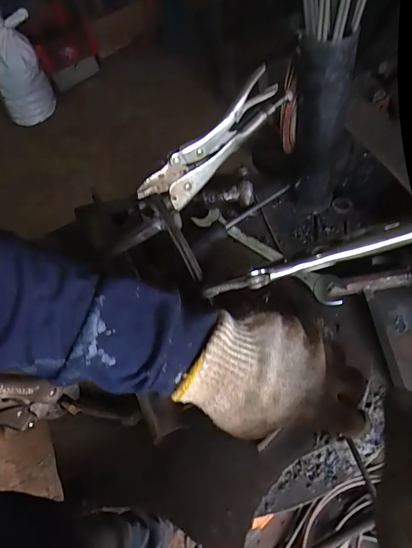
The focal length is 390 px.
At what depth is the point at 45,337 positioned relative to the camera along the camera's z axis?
0.233 m

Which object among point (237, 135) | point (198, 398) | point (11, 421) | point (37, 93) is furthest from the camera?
point (37, 93)

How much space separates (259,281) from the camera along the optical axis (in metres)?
0.292

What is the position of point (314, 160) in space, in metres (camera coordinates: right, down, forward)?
(0.126, -0.132, 0.455)

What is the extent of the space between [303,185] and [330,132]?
0.084m

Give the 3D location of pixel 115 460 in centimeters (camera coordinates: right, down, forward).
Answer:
(-8.2, 16.8, 35.3)

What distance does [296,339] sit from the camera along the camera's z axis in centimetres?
29.7

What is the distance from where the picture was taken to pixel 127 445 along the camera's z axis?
1.177 ft

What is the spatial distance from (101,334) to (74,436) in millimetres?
176

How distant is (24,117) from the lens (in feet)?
7.043

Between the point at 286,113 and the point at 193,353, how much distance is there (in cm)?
30.4

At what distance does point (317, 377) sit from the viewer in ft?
0.917

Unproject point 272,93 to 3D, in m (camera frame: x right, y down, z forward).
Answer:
(0.064, -0.175, 0.381)

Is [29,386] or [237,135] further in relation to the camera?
[237,135]

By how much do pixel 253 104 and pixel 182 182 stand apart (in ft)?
0.334

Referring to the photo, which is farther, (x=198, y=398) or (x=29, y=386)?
(x=29, y=386)

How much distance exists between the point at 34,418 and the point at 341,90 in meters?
0.411

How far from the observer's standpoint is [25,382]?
0.291m

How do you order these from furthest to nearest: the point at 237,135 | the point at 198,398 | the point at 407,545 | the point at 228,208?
the point at 228,208 → the point at 237,135 → the point at 198,398 → the point at 407,545

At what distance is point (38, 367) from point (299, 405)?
0.174 meters

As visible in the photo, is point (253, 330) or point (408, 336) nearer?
point (253, 330)

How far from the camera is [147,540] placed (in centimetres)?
87.5

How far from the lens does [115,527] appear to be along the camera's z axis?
59.6cm
